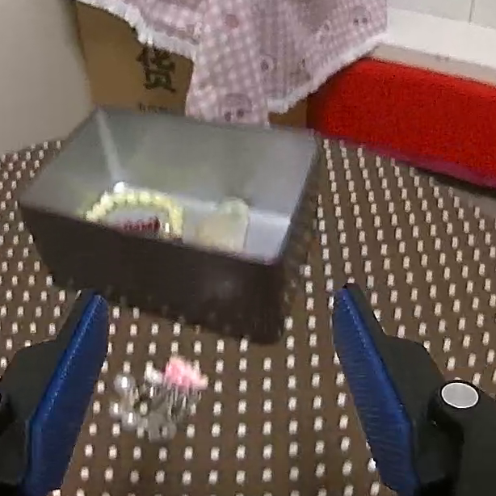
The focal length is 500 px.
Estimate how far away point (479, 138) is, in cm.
118.2
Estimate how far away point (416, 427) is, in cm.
7.0
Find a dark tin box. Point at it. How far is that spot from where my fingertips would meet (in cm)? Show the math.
Where the fingertips would meet: at (219, 319), depth ~ 12.9 cm
Dark tin box: at (199, 163), depth ~ 31.1 cm
Forward = object depth - fingertip depth = 31.1 - 12.9 = 18.2 cm
Right of the fingertips ~ -1.1 cm
Down from the fingertips ~ -4.8 cm
Straight-line distance = sqrt(forward**2 + right**2 + down**2) = sqrt(18.2**2 + (-1.1)**2 + (-4.8)**2) = 18.9 cm
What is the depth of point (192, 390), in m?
0.229
